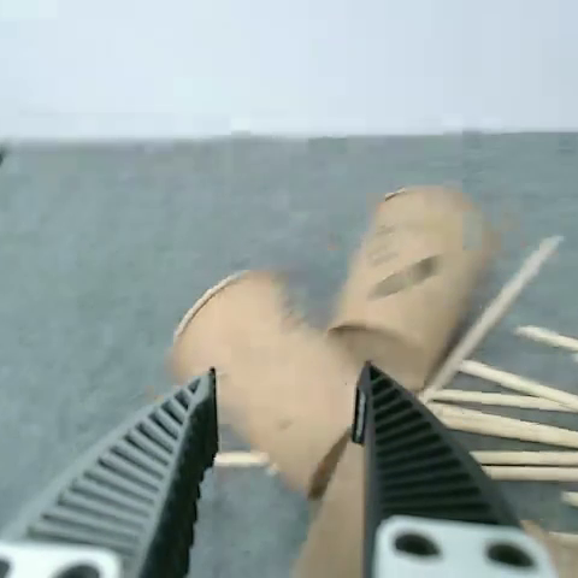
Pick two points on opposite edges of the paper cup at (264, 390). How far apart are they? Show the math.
True span ≈ 5.5 cm
Opposite edges: (232, 426), (320, 331)
Span in pixels = sqrt((320 - 232)^2 + (426 - 331)^2) = 129 px
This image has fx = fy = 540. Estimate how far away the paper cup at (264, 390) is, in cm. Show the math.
Distance = focal length * true span / span in pixels = 540 * 5.5 / 129 = 23.0 cm
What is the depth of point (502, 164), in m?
0.42
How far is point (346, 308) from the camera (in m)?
0.26
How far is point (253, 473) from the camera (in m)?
0.26
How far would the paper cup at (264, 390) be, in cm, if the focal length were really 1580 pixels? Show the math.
Distance = focal length * true span / span in pixels = 1580 * 5.5 / 129 = 67.4 cm
